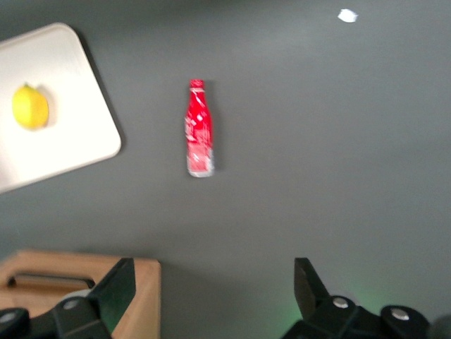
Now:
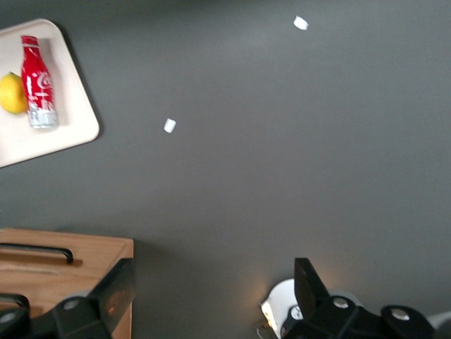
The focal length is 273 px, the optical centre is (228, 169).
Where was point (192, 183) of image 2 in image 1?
[224, 200]
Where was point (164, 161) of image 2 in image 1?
[193, 176]
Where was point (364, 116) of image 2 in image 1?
[420, 119]
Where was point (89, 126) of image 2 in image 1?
[110, 140]
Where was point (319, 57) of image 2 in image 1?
[369, 54]
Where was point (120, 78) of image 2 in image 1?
[144, 85]
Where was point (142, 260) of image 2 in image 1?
[171, 286]
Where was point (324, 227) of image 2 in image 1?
[372, 246]
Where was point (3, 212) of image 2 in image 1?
[21, 235]
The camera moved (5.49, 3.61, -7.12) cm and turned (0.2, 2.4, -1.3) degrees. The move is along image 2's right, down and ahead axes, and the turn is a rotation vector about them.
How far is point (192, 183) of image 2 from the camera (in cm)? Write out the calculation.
In image 1: (224, 200)
Lens distortion: small
With the camera's turn undone = (224, 200) rotated by (-0.2, -2.4, 1.3) degrees = (212, 201)
Shift in x = 212 - 192 = 20 px
Pixels from centre = 212 - 228 = -16 px
Depth = (focal length * move right - pixels from centre * move ahead) / shift = (273 * 5.49 - (-16) * (-7.12)) / 20 = (1498.77 - 113.92) / 20 = 1384.85 / 20 = 69.2 cm
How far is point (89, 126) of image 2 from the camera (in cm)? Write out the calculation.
In image 1: (110, 140)
Lens distortion: small
With the camera's turn undone = (110, 140) rotated by (-0.2, -2.4, 1.3) degrees = (97, 138)
Shift in y = 138 - 126 = 12 px
Pixels from centre = 138 - 169 = -31 px
Depth = (focal length * move down - pixels from centre * move ahead) / shift = (273 * 3.61 - (-31) * (-7.12)) / 12 = (985.53 - 220.72) / 12 = 764.81 / 12 = 63.7 cm
